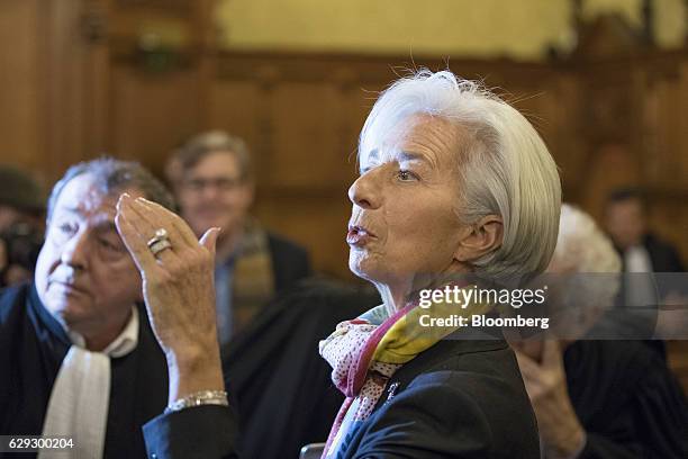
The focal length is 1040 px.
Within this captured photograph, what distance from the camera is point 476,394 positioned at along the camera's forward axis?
60.2 inches

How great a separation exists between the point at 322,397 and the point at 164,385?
479 mm

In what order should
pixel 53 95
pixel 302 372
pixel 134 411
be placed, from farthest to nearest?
pixel 53 95, pixel 302 372, pixel 134 411

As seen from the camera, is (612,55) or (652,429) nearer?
(652,429)

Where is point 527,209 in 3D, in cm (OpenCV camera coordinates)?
(29, -3, 167)

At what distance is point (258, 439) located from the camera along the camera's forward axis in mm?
2637

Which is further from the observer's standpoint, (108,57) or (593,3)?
(593,3)

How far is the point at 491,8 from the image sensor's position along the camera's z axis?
986 centimetres

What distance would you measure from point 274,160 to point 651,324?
21.5 ft

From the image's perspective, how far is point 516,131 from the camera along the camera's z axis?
1.70 m

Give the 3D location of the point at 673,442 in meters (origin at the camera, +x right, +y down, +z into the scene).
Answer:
(0.77, 0.50, 2.43)

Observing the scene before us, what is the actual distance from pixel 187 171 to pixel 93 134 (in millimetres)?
2892

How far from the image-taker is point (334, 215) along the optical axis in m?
8.56

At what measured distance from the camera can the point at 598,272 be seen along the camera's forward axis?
2609mm

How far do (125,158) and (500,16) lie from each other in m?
4.15

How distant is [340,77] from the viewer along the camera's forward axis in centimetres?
859

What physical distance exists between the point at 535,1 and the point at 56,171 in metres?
5.12

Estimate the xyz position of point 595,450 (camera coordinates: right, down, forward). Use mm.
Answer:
(575, 505, 2389)

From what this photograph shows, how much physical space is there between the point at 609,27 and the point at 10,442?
25.4 feet

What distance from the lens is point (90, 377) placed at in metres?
2.23

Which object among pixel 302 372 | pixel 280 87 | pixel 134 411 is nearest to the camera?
pixel 134 411

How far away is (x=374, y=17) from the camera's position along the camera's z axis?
9.51 meters

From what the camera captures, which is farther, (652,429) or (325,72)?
(325,72)
